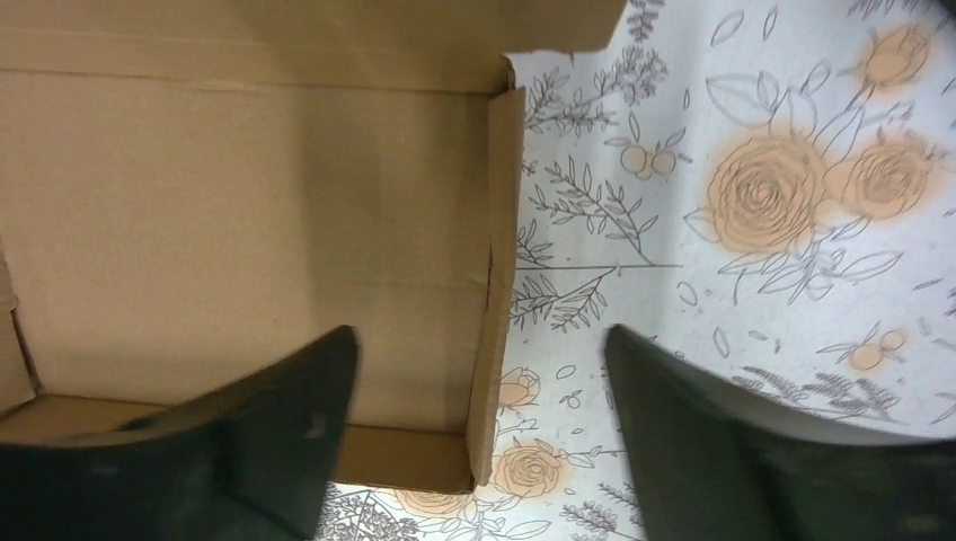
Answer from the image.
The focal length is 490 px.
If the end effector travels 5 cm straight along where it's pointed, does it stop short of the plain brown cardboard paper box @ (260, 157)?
yes

